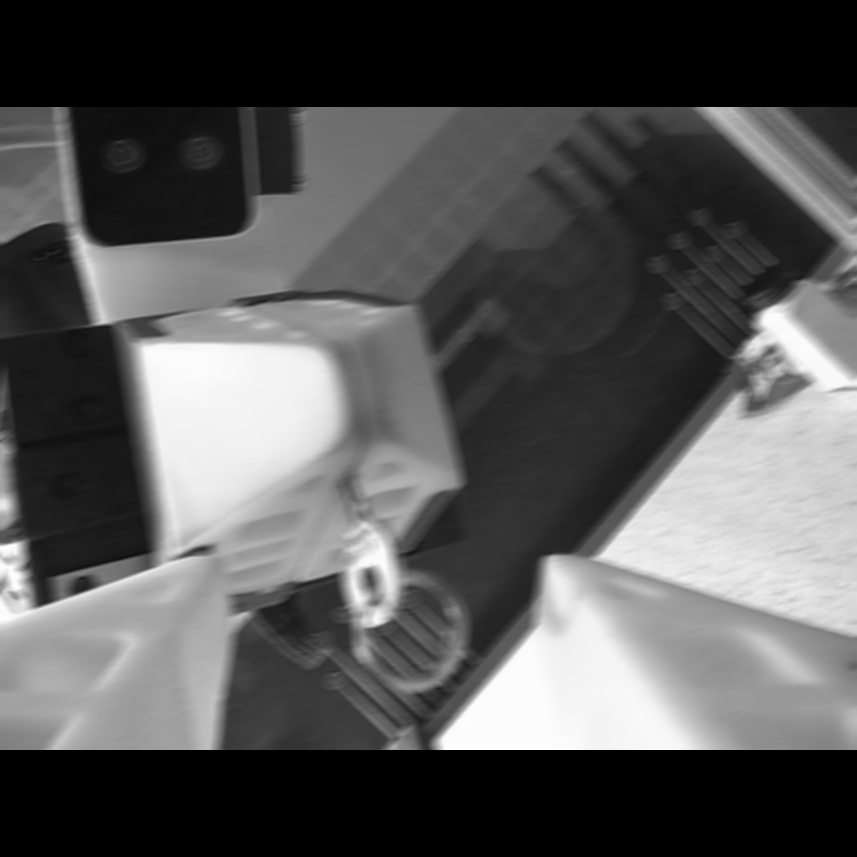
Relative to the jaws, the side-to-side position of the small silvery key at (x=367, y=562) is 2 millimetres left.
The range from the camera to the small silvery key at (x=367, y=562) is 99 millimetres.
